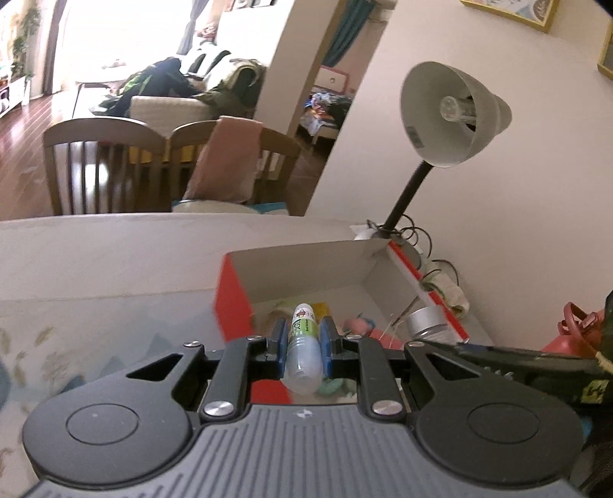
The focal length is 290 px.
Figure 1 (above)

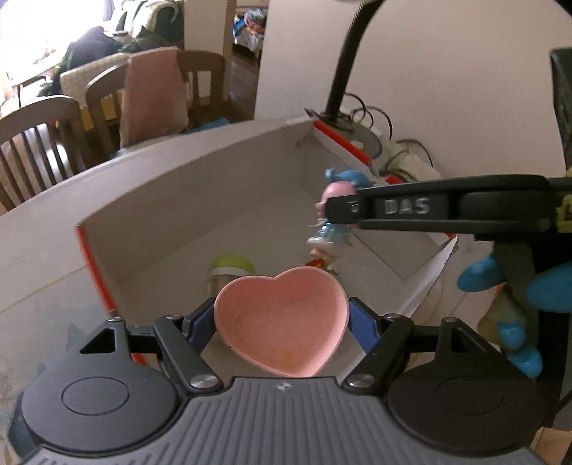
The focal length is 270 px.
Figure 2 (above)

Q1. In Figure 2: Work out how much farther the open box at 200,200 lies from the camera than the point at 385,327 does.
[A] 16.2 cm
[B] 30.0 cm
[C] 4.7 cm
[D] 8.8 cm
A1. A

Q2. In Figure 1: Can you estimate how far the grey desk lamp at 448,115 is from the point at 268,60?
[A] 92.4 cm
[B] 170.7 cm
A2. B

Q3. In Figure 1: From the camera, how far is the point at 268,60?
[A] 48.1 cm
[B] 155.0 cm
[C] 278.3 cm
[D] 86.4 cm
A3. B

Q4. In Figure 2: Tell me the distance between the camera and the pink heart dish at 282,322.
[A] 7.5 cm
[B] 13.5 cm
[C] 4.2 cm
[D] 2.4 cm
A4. B

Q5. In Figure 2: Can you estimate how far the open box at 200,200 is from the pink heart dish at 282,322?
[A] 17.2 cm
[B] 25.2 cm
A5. A

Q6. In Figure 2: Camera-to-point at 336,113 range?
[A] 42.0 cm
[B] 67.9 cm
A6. A

